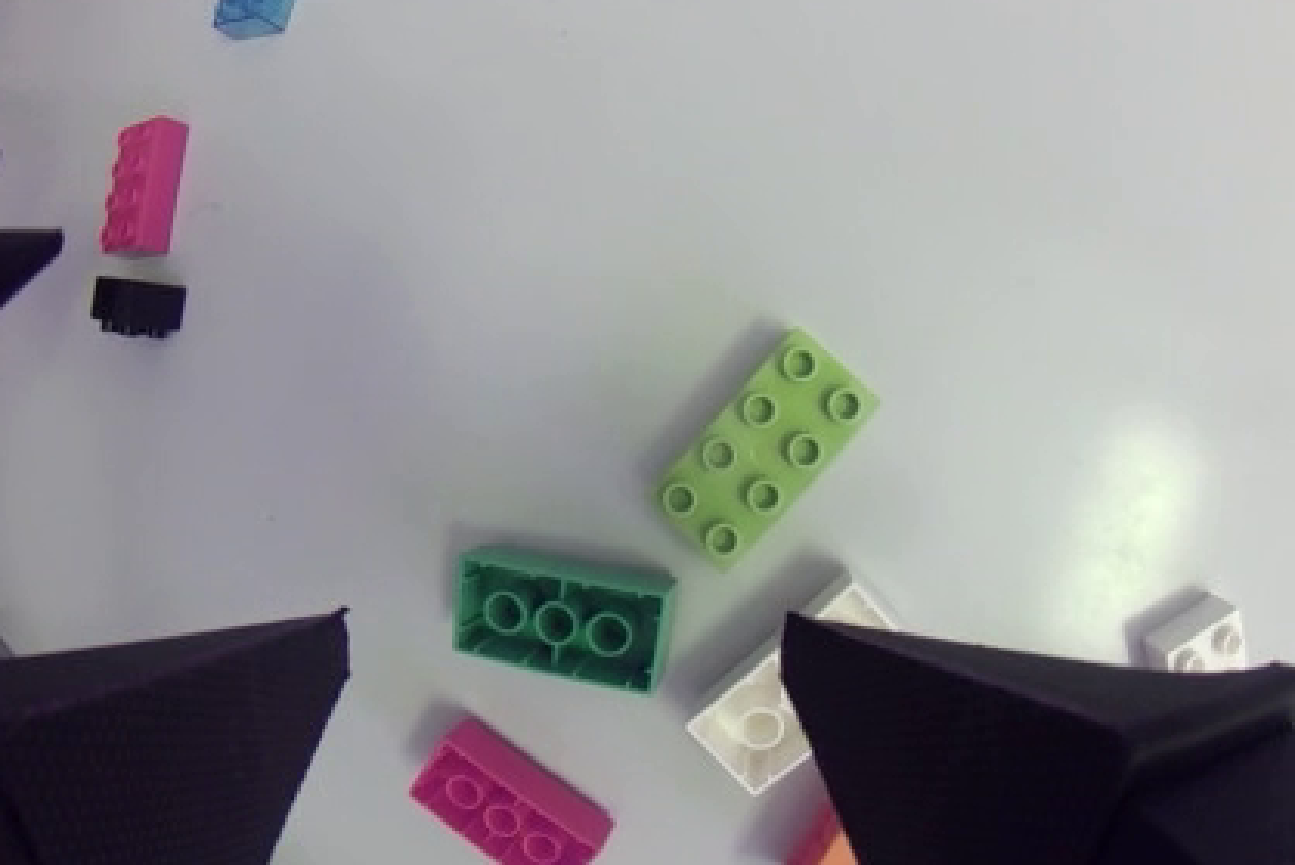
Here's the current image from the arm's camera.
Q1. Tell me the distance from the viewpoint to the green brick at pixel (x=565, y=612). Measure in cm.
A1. 20.8

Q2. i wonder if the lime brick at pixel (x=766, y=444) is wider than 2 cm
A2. Yes.

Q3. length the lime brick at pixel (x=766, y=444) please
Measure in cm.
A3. 6.1

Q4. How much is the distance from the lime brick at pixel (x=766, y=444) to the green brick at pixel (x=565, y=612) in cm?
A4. 7.8

